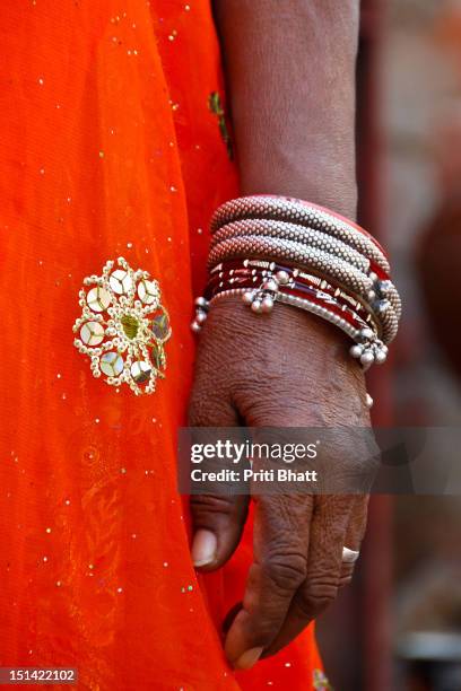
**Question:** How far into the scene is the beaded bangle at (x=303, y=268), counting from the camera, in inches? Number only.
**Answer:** 23.4

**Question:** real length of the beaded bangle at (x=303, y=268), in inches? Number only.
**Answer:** 2.8

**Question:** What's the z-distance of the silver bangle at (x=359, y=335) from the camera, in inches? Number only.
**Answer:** 23.6

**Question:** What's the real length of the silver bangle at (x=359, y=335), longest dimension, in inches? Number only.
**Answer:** 2.6

